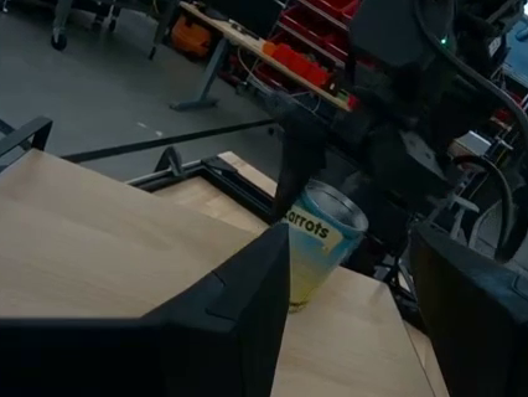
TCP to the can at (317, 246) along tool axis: 19.5 cm
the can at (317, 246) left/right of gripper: left
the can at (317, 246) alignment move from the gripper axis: 1.3 cm left / 11.0 cm down
